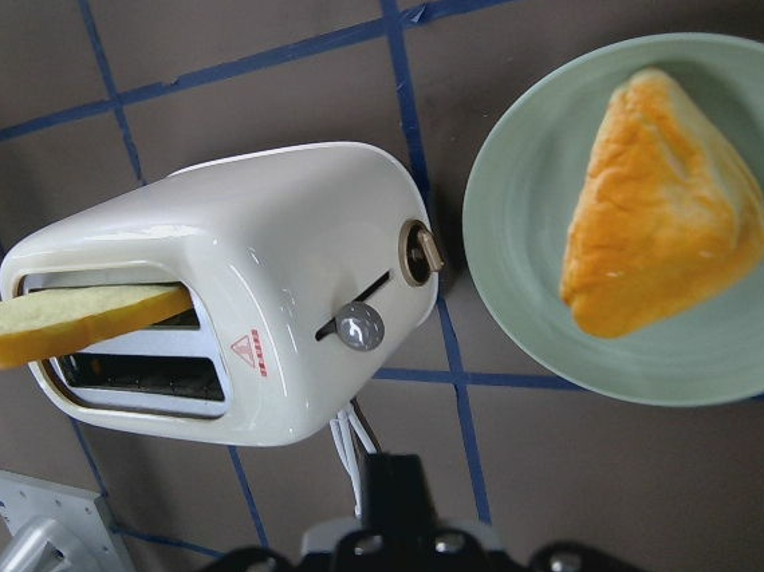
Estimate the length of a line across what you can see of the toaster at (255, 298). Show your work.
Physical span: about 26.4 cm
Opposite edges: (40, 384), (427, 230)
Apparent span = sqrt((427 - 40)^2 + (384 - 230)^2) = 417 px
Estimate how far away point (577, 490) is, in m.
0.476
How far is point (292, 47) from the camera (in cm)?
41.3
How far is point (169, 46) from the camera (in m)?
0.445
